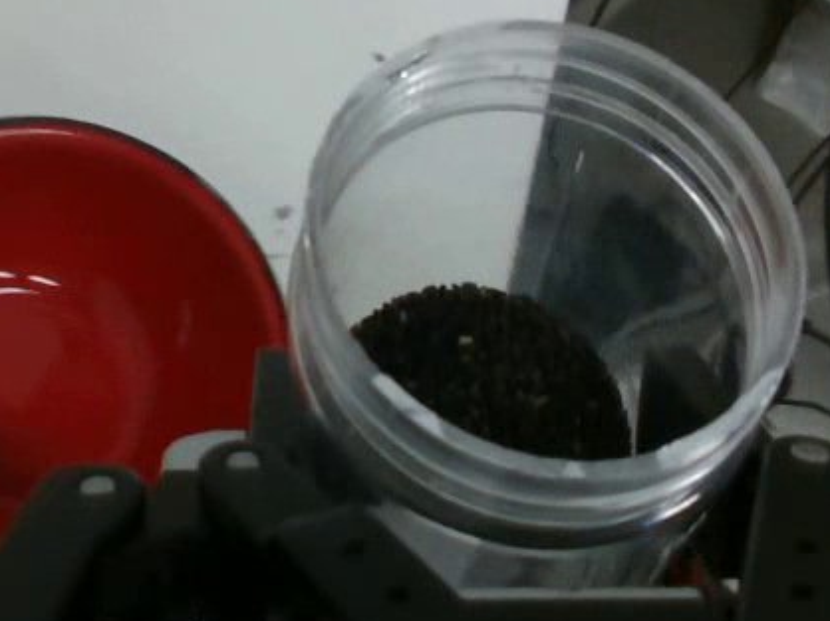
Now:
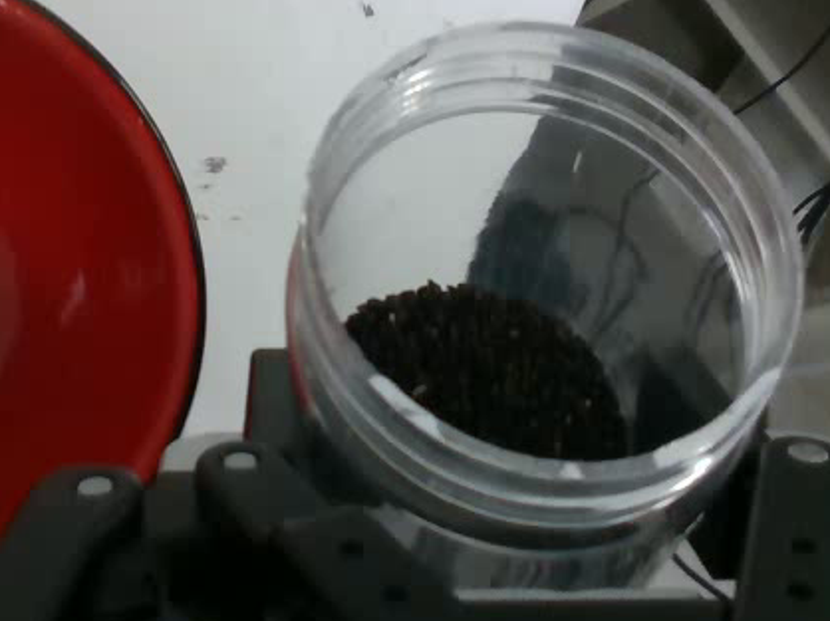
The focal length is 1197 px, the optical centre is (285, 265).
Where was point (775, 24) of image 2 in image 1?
out of view
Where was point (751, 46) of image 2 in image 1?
out of view
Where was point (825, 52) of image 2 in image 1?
out of view
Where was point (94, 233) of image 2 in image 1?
[194, 286]
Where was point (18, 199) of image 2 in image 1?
[135, 276]
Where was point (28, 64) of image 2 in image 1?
[115, 176]
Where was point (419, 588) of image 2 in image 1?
on the gripper
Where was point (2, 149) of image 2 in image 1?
[114, 243]
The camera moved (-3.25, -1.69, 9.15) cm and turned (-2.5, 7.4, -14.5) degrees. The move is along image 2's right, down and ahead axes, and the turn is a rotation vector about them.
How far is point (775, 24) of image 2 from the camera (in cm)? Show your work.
Same point in image 1: out of view, so can't triangulate
Estimated depth ≈ 121.1 cm
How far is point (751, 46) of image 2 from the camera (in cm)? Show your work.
Same point in image 1: out of view, so can't triangulate
Estimated depth ≈ 119.6 cm
